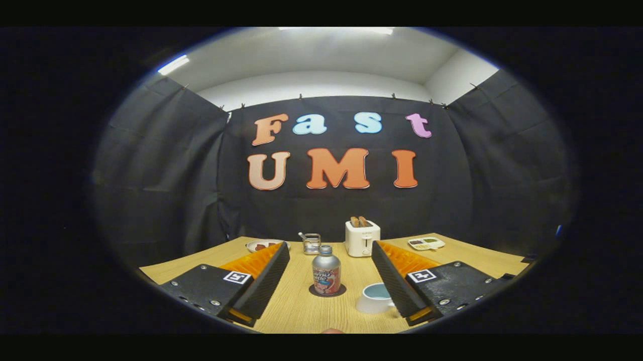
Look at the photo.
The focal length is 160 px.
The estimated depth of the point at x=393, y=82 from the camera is 114 centimetres.
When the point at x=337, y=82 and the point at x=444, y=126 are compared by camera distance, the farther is the point at x=337, y=82.
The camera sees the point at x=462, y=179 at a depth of 78 centimetres.
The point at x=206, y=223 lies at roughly 86 centimetres from the camera.
